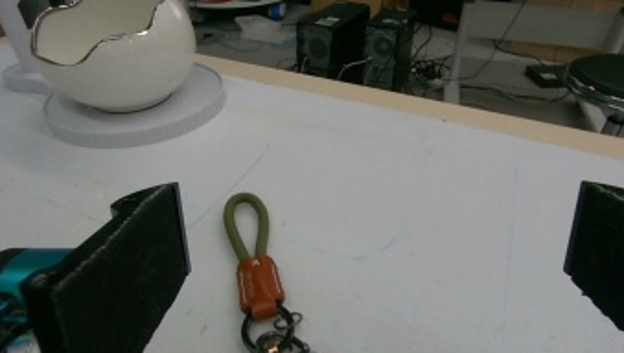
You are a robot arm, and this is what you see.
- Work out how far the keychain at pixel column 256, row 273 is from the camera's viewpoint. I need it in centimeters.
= 22.9
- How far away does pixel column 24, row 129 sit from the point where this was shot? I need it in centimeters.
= 38.3
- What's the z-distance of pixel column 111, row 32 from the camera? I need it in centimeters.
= 41.5
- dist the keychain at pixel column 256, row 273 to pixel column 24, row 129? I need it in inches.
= 11.7
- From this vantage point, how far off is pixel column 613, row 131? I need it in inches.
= 40.5
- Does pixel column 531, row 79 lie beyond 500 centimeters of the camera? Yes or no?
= no
